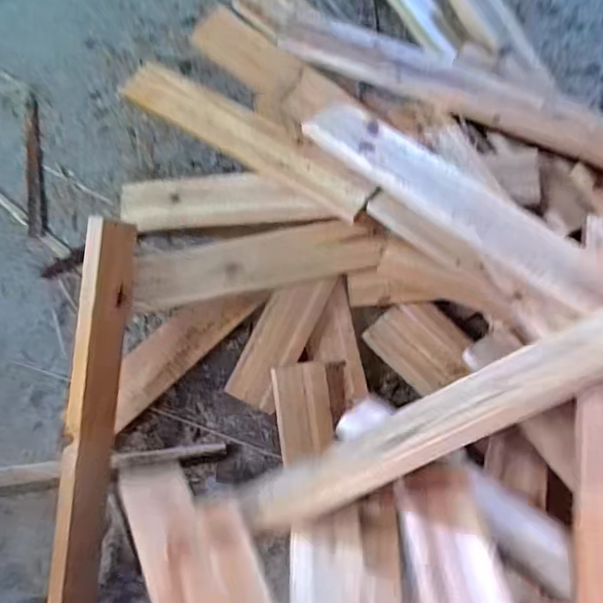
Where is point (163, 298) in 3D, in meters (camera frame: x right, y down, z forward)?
(-0.155, -0.003, 0.617)

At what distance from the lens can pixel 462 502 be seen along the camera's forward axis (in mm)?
459

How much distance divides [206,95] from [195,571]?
538mm

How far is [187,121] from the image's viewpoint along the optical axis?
0.695 metres

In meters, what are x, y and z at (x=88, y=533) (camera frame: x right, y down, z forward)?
(-0.230, 0.249, 0.590)

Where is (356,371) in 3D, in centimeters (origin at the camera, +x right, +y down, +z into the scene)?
(6.7, 8.5, 66.9)

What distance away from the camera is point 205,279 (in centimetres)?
62.8

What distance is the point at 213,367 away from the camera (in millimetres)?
693

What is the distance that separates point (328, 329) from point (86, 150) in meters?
0.396

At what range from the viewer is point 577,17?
787mm

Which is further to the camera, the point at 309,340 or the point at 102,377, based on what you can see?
the point at 309,340

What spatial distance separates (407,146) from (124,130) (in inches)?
14.99

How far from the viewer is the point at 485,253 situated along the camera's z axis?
55.2 cm

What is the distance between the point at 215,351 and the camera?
69.5 centimetres

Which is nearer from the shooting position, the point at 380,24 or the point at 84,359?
the point at 84,359

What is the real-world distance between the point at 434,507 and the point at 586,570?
126mm

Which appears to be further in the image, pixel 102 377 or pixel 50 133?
pixel 50 133

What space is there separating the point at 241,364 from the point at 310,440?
118mm

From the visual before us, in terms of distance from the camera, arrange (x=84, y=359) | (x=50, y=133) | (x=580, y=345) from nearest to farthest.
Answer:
(x=580, y=345)
(x=84, y=359)
(x=50, y=133)

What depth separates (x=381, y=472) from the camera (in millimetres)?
481

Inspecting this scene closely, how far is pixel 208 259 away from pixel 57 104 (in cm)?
31.4

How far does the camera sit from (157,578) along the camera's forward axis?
18.46 inches

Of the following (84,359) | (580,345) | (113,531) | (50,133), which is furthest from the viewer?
(50,133)
